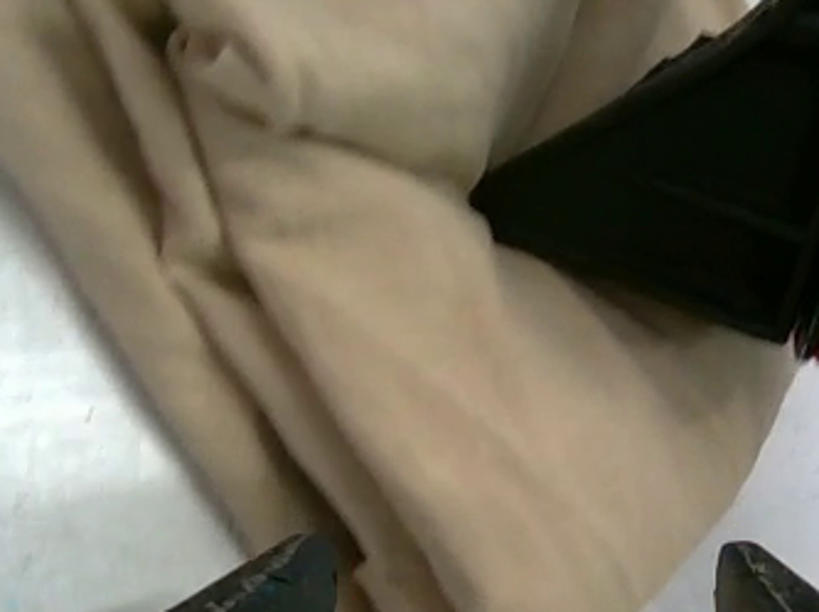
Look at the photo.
<question>Need depth of the cloth at (247, 72) from the camera.</question>
<answer>14.7cm</answer>
<question>How much lateral travel brings the tool tip in line with the cloth at (247, 72)?</question>
<answer>left 4.2cm</answer>
